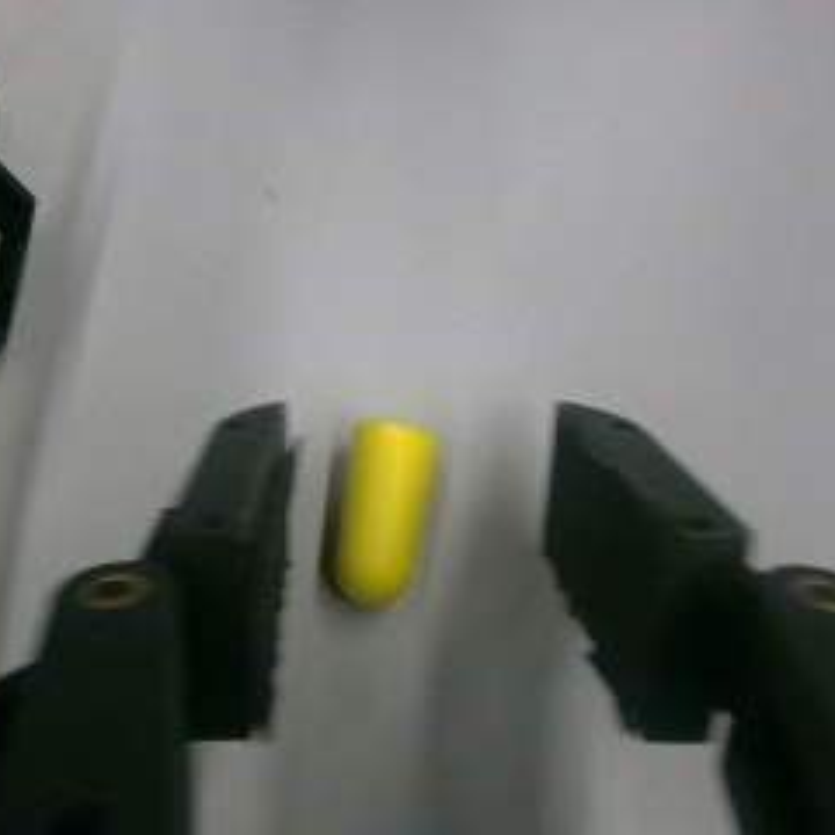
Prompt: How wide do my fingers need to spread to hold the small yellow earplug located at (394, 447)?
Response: About 1.1 cm.

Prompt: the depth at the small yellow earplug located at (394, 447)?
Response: About 10.5 cm.

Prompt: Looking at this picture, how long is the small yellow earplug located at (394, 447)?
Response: About 2.5 cm.

